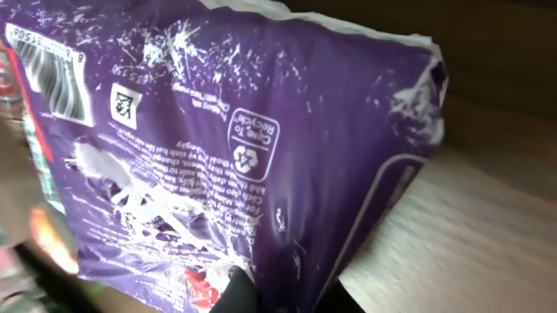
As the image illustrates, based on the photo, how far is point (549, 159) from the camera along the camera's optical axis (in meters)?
0.08

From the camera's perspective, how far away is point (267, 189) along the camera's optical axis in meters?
0.07

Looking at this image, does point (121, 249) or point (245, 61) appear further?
point (121, 249)

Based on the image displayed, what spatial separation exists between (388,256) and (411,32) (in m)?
0.09

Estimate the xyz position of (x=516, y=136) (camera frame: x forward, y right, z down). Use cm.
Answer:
(8.0, 6.9, -0.6)

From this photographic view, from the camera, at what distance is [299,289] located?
0.06 meters

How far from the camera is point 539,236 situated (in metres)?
0.09

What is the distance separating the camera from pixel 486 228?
0.09 meters

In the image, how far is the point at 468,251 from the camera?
9.9 centimetres

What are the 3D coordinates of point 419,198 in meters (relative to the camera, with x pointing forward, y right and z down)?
(0.101, 0.052, 0.016)

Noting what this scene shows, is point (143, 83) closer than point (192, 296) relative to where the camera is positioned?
Yes

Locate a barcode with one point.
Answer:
(54,74)

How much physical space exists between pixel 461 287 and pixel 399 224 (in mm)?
32

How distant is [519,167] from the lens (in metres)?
0.08

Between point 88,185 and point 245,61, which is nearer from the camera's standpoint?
point 245,61

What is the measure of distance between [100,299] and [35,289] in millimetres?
197

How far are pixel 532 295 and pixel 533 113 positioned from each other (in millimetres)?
62

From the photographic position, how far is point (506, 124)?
0.264ft
